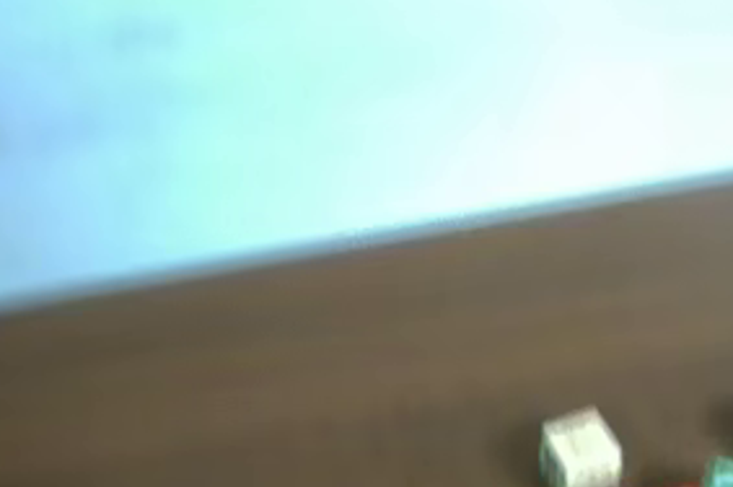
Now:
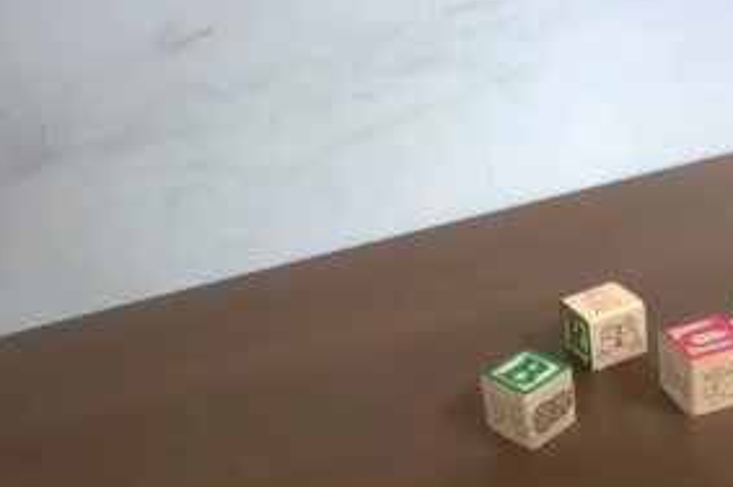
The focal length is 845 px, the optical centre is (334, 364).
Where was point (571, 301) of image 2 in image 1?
[551, 433]
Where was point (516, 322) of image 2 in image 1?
[492, 406]
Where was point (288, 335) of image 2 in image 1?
[256, 382]
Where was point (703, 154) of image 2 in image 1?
[698, 171]
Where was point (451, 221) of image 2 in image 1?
[428, 224]
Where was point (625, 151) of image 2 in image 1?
[619, 166]
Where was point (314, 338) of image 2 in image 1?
[283, 392]
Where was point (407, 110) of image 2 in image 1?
[394, 119]
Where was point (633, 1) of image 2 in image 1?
[660, 21]
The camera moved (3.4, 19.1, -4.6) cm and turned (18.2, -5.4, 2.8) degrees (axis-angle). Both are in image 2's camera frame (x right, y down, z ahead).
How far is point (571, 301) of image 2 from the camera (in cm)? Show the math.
In image 1: (551, 433)
Lens distortion: small
Corrected for the turn = (551, 433) rotated by (-18.2, 5.4, -2.8) degrees = (671, 713)
Parallax in y = 713 − 301 = 412 px
Pixels from centre = 713 − 364 = 349 px
Depth = (focal length × move down − pixels from centre × move ahead) / parallax = (845 × 19.1 − 349 × (-4.6)) / 412 = (16139.5 − (-1605.4)) / 412 = 17744.9 / 412 = 43.1 cm
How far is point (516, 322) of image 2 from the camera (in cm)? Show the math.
In image 1: (492, 406)
Lens distortion: small
Corrected for the turn = (492, 406) rotated by (-18.2, 5.4, -2.8) degrees = (600, 683)
Parallax in y = 683 − 322 = 361 px
Pixels from centre = 683 − 364 = 319 px
Depth = (focal length × move down − pixels from centre × move ahead) / parallax = (845 × 19.1 − 319 × (-4.6)) / 361 = (16139.5 − (-1467.4)) / 361 = 17606.9 / 361 = 48.8 cm
